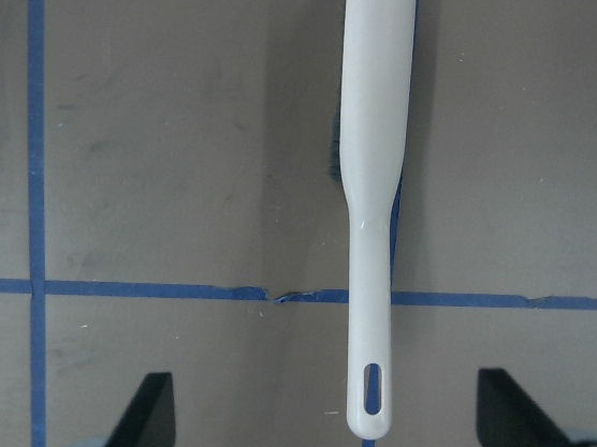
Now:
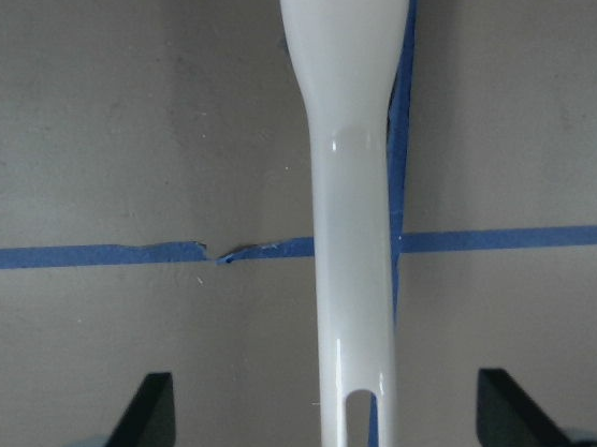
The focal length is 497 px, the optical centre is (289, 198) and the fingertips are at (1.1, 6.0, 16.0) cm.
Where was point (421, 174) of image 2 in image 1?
[404, 253]
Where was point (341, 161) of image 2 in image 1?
[367, 237]
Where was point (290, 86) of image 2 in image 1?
[330, 195]
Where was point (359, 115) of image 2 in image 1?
[377, 213]
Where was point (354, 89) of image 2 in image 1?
[376, 199]
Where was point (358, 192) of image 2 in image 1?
[375, 254]
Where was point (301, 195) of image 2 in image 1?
[330, 261]
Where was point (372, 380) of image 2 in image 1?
[380, 360]
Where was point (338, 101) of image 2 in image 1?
[368, 205]
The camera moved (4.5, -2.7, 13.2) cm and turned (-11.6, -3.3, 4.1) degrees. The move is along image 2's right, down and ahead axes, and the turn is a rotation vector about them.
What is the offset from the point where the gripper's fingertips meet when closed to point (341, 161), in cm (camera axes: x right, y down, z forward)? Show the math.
In image 1: (367, 237)
Lens distortion: small
Corrected for the turn = (367, 237) rotated by (11.6, 3.3, -4.1) degrees = (396, 129)
Shift in x = 396 − 341 = 55 px
Pixels from centre = 396 − 289 = 107 px
Depth = (focal length × move right − pixels from centre × move ahead) / shift = (497 × 4.5 − 107 × 13.2) / 55 = (2236.5 − 1412.4) / 55 = 824.1 / 55 = 15.0 cm
Right of the camera = (x − centre x) × depth / focal length = (341 − 289) × 15.0 / 497 = 1.6 cm
Down from the camera = (y − centre y) × depth / focal length = (161 − 198) × 15.0 / 497 = -1.1 cm
From the fingertips = (right, down, depth) − fingertips = (1.6, -1.1, 15.0) − (1.1, 6.0, 16.0) = (0.5, -7.1, -1.0) cm
Between the fingers? no
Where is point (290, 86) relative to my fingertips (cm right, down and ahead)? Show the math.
In image 1: (330, 195)
Lens distortion: small
Corrected for the turn = (330, 195) rotated by (11.6, 3.3, -4.1) degrees = (356, 88)
Shift in x = 356 − 290 = 66 px
Pixels from centre = 356 − 289 = 67 px
Depth = (focal length × move right − pixels from centre × move ahead) / shift = (497 × 4.5 − 67 × 13.2) / 66 = (2236.5 − 884.4) / 66 = 1352.1 / 66 = 20.5 cm
Right of the camera = (x − centre x) × depth / focal length = (290 − 289) × 20.5 / 497 = 0.0 cm
Down from the camera = (y − centre y) × depth / focal length = (86 − 198) × 20.5 / 497 = -4.6 cm
From the fingertips = (right, down, depth) − fingertips = (0.0, -4.6, 20.5) − (1.1, 6.0, 16.0) = (-1.1, -10.6, 4.5) cm
Between the fingers? no
